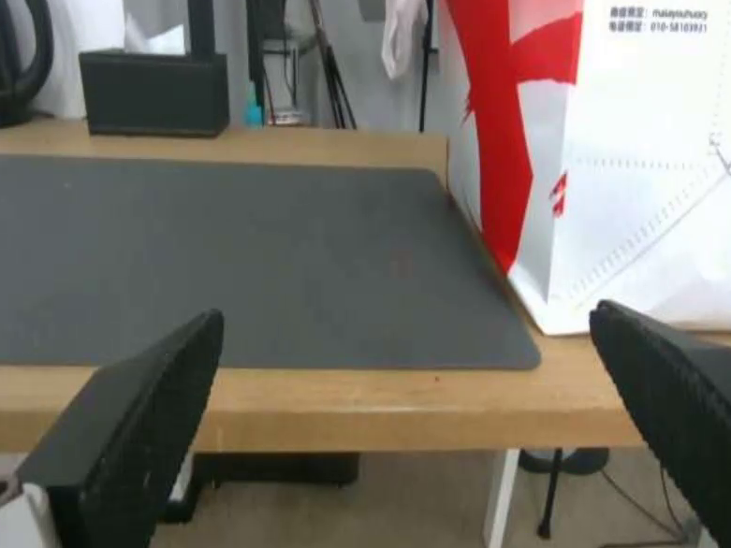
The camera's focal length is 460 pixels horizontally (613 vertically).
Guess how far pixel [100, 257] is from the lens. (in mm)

Around 377 millimeters.

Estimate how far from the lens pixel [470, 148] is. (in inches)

Around 14.3 inches.

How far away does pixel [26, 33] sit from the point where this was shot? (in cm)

Around 76.0 centimeters.

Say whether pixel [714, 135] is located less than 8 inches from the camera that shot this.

No.

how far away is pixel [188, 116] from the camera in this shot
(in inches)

Around 29.0 inches.

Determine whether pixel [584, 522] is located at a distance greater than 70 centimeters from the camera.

Yes.

